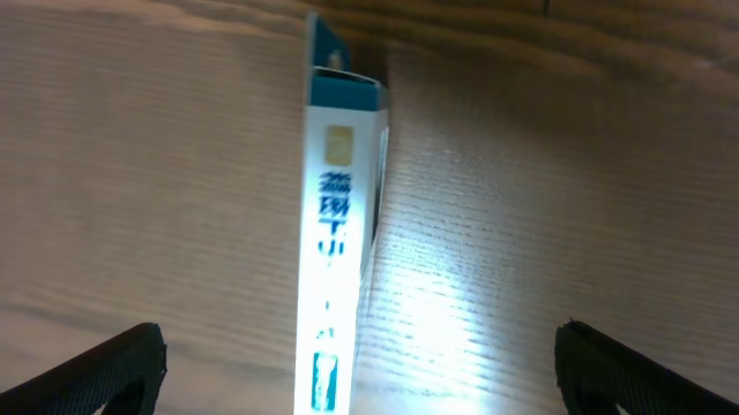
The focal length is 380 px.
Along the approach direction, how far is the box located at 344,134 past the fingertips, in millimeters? Roughly 37 mm
